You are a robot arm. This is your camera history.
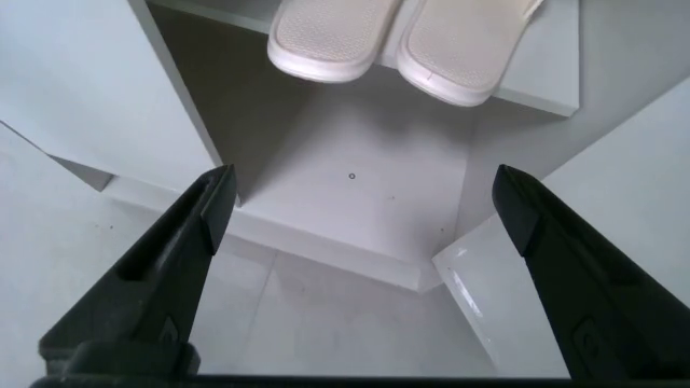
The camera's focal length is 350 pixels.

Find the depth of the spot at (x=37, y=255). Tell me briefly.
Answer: Estimated at 22.5 inches.
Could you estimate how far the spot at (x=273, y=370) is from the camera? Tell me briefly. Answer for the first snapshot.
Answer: Close to 20.2 inches.
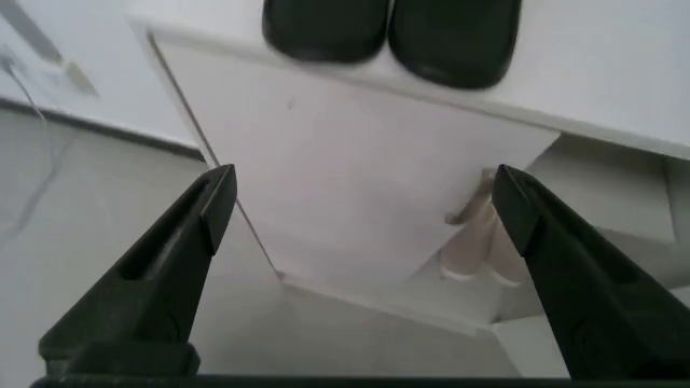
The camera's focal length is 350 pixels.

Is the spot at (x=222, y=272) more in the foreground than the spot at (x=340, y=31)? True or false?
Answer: false
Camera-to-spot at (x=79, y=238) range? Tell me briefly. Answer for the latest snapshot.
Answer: 40.9 inches or so.
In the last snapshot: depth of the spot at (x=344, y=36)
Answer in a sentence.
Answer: The depth is 9.0 inches.
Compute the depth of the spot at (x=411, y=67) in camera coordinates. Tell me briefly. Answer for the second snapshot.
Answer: Maybe 9.1 inches.
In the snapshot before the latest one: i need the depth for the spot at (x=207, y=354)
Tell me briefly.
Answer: Around 20.4 inches.
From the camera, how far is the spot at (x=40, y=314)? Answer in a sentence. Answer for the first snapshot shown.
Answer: Its depth is about 21.0 inches.
